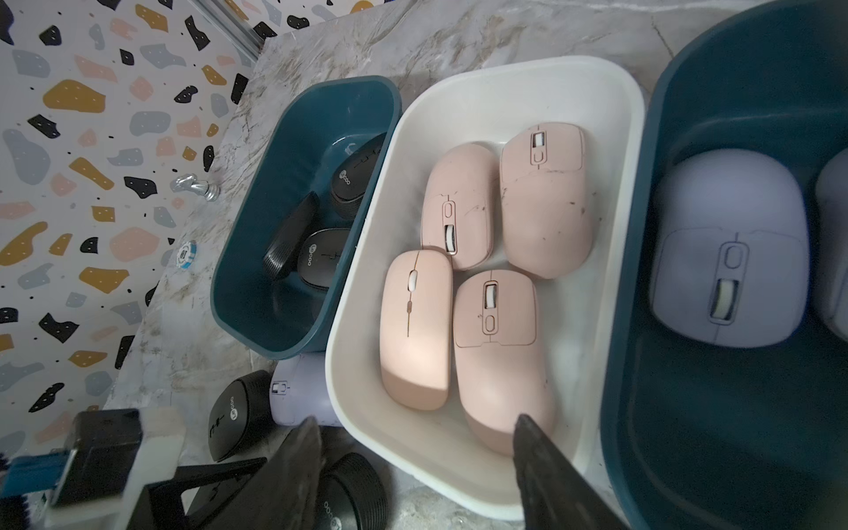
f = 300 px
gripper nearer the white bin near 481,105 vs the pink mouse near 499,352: the pink mouse
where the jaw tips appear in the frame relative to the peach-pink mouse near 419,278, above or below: below
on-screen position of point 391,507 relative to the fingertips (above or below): below
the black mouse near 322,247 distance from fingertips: 220 mm
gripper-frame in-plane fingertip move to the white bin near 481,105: 49 mm right, 87 mm up
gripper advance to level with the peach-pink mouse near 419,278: 129 mm
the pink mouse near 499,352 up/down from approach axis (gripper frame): 37 mm down
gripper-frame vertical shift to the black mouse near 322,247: 26 mm down
